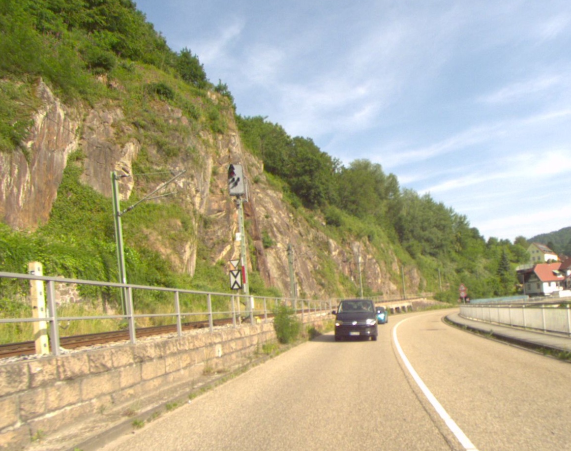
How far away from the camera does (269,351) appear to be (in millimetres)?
14024

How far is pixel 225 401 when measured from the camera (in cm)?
812

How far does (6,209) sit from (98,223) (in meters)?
5.95

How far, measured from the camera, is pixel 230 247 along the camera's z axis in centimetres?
4290

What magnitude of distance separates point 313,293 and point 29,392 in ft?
183

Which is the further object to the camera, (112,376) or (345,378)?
(345,378)

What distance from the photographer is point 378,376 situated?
1023 centimetres

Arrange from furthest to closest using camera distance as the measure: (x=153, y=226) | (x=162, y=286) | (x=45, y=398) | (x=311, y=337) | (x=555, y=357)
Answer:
(x=153, y=226) → (x=162, y=286) → (x=311, y=337) → (x=555, y=357) → (x=45, y=398)

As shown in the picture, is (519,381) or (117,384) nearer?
(117,384)

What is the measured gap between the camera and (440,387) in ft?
27.8

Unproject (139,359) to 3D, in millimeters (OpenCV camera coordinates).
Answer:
(-2445, 2297, 7706)

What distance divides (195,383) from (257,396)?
78.0 inches

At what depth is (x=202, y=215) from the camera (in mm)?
45198

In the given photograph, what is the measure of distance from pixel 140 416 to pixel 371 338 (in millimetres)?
16691

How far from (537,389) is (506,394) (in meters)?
0.76

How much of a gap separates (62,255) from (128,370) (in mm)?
14632

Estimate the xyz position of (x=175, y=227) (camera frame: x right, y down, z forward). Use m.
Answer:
(-8.18, 0.35, 36.46)

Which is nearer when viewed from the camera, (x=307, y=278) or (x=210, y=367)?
(x=210, y=367)

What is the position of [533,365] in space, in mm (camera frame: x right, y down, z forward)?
(6542, 3595, 10625)

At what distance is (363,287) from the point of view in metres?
73.6

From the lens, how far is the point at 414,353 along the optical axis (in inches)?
573

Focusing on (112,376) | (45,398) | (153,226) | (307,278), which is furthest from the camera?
(307,278)

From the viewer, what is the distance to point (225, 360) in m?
11.9
